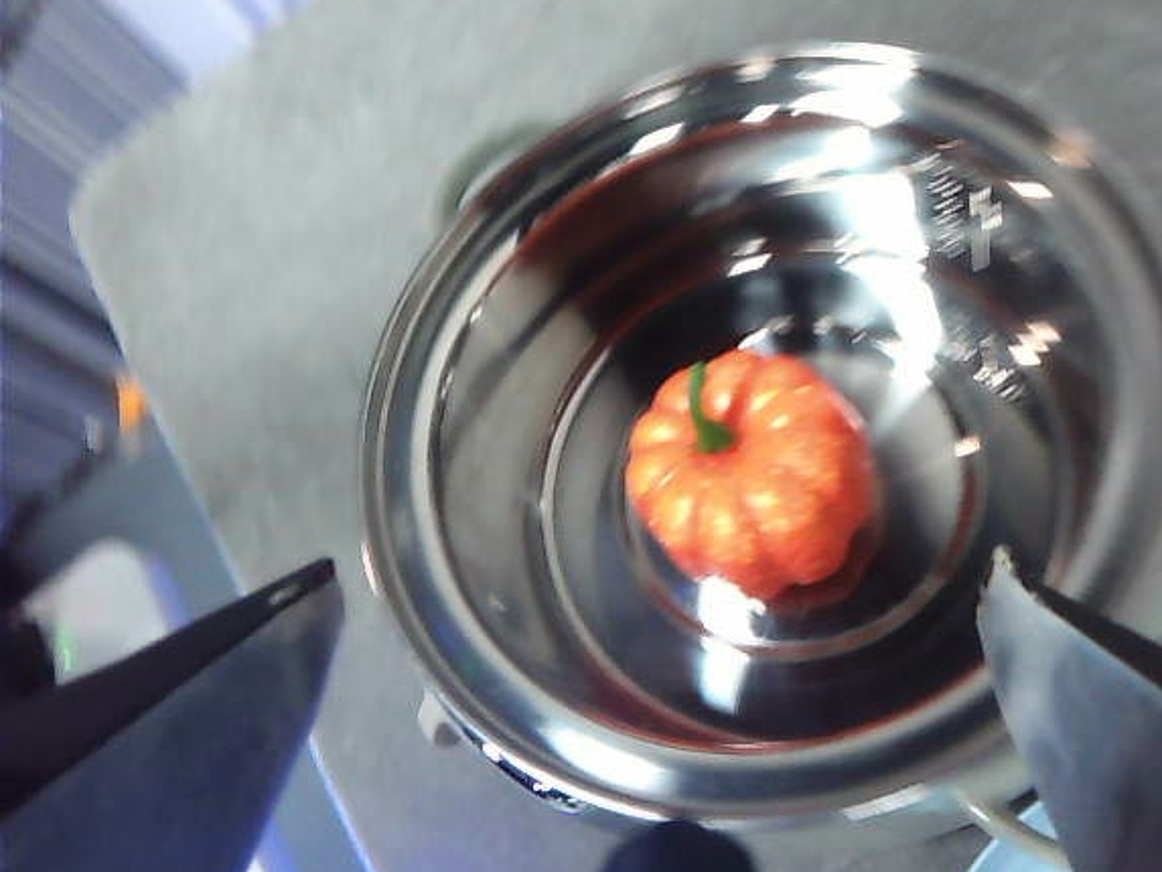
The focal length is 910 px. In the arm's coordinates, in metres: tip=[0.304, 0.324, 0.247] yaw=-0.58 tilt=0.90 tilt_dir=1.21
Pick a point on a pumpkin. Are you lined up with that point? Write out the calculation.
Pumpkin: pixel (751, 469)
Going straight down, the gripper lands at: (822, 778)
Error right in the picture ≈ -0.005 m
Error up in the picture ≈ 0.073 m
Picture right, in the arm's axes = (cos(yaw), sin(yaw)) = (cos(-0.58), sin(-0.58)) = (0.836, -0.548)
Picture up, in the arm's axes = (-sin(yaw), cos(yaw)) = (0.548, 0.836)
Move = error right × picture right + error up × picture up = -0.005 × (0.836, -0.548) + 0.073 × (0.548, 0.836) = (0.036, 0.064) m
Target = tip + move = (0.304, 0.324) + (0.036, 0.064) = (0.340, 0.388) m
Distance to move = √(0.036² + 0.064²) = 0.073 m
Lined up (within 0.02 m)? 0.073 ≥ 0.02, so no
